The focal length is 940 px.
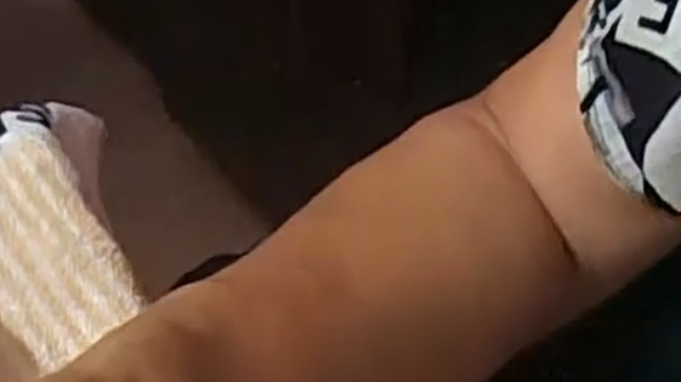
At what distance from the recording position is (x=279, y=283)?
239 millimetres

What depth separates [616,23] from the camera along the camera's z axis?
272 mm

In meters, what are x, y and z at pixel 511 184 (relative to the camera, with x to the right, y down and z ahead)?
(0.054, -0.002, 0.306)

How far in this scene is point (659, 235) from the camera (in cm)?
31.7

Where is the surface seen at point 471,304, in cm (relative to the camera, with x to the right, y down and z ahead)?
(3.9, 3.5, 29.7)

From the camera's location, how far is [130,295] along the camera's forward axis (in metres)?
0.334

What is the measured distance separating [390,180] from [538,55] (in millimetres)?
78

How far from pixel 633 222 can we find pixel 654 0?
0.081m

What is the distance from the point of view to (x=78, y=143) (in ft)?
1.337

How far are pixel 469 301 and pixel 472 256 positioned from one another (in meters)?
0.014

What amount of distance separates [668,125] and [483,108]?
83 millimetres

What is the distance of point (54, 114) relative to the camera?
1.329ft

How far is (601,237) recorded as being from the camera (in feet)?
1.032

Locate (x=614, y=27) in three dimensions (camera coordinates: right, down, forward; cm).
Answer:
(7.7, -4.7, 27.2)

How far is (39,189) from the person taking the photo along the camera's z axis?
363 mm

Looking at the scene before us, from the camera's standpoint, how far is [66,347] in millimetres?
318
